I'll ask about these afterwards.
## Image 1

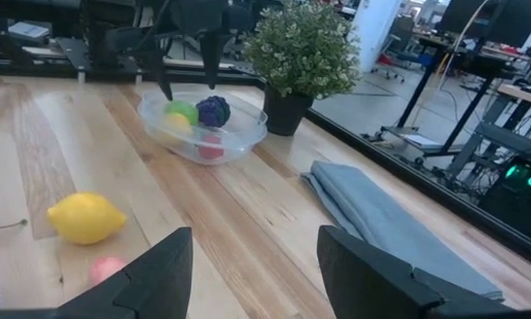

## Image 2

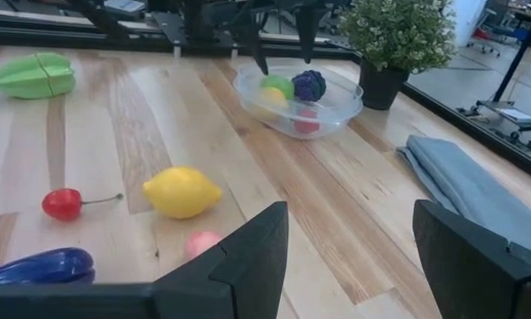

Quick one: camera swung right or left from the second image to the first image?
Right

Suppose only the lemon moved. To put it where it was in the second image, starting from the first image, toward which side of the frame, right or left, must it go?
Right

